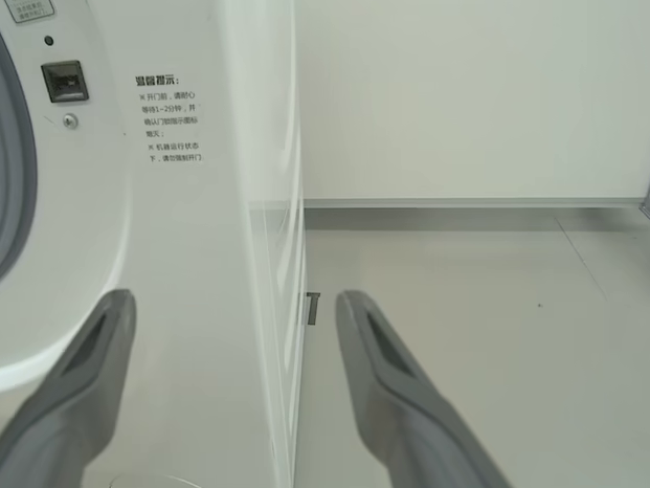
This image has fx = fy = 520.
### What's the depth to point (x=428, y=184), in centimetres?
Roughly 92 centimetres.

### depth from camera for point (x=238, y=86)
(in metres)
Roughly 0.24 metres.

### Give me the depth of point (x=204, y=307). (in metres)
Roughly 0.30 metres.

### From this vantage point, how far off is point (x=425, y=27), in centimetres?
Roughly 76 centimetres.

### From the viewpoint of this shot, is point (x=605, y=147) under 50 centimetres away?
No.

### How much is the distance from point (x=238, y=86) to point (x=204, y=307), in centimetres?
Roughly 13 centimetres.

